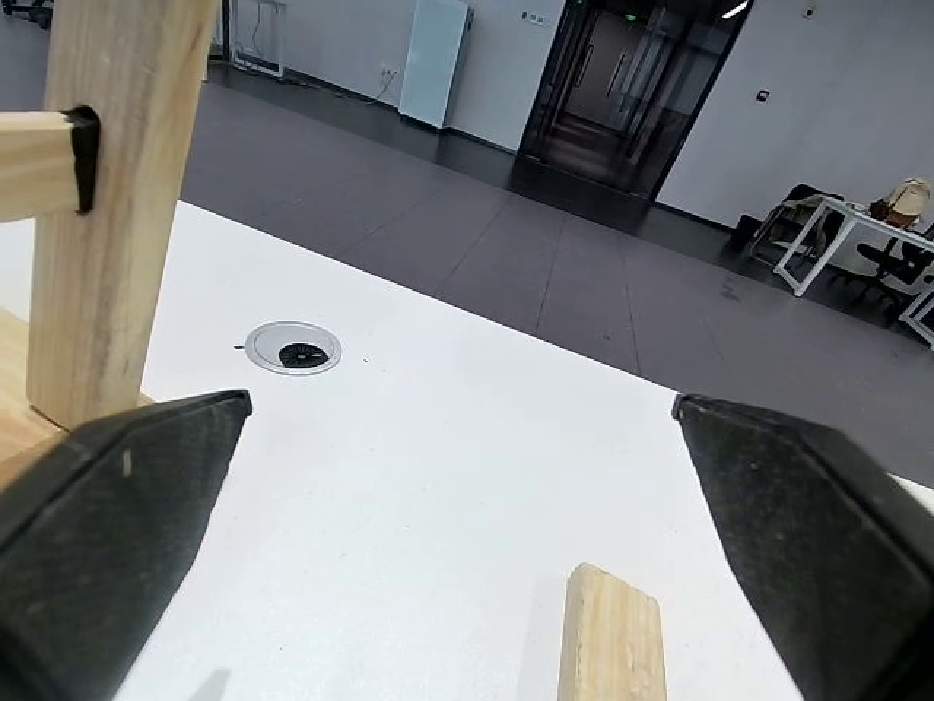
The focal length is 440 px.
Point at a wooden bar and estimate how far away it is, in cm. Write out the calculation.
Location: (610, 649)
Endpoints: (564, 632), (660, 632)
Size in pixels = 660 − 564 = 96 px
Physical size ≈ 4.2 cm
Distance from the camera = focal length × physical size ÷ size in pixels = 440 × 4.2 ÷ 96 = 19.2 cm
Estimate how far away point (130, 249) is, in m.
0.139
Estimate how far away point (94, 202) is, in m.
0.131
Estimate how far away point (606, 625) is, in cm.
18.8
